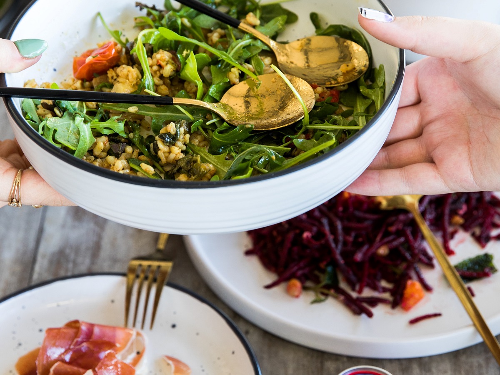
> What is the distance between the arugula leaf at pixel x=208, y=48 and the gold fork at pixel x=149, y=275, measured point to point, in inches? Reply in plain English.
The distance separating the arugula leaf at pixel x=208, y=48 and the gold fork at pixel x=149, y=275 is roughly 6.7 inches.
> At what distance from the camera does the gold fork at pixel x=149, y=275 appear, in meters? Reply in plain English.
Along the camera's viewing axis, the gold fork at pixel x=149, y=275 is 0.522 meters out.
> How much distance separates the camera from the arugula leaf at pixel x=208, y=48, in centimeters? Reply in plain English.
The arugula leaf at pixel x=208, y=48 has a depth from the camera of 46.5 centimeters.
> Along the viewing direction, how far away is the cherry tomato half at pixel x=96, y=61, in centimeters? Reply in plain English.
The cherry tomato half at pixel x=96, y=61 is at a depth of 46.9 centimeters.
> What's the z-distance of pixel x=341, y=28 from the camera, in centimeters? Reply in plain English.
The distance between the lens and pixel x=341, y=28 is 48.3 centimeters.
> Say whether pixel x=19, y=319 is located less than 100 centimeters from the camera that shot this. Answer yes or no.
Yes
